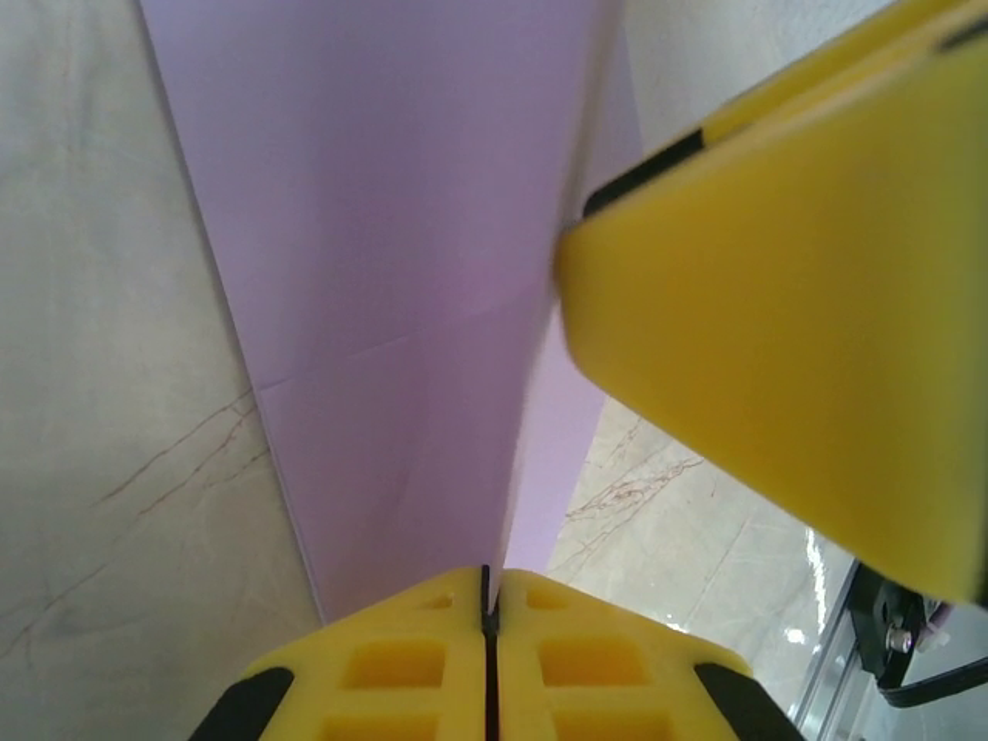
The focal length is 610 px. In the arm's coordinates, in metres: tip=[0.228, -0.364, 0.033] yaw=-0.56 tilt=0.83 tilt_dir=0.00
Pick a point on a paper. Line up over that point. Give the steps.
Paper: pixel (386, 232)
Where the gripper would land: (430, 575)
Offset right in the image ≈ -0.009 m
Offset up in the image ≈ 0.057 m
Image right, in the arm's axes = (cos(yaw), sin(yaw)) = (cos(-0.56), sin(-0.56)) = (0.847, -0.531)
Image up, in the arm's axes = (-sin(yaw), cos(yaw)) = (0.531, 0.847)
Move = offset right · image right + offset up · image up = -0.009 · (0.847, -0.531) + 0.057 · (0.531, 0.847) = (0.023, 0.053) m
New position = tip + move = (0.228, -0.364) + (0.023, 0.053) = (0.251, -0.311) m
Length of the move = √(0.023² + 0.053²) = 0.058 m
Already lined up (within 0.02 m)? 0.058 ≥ 0.02, so no
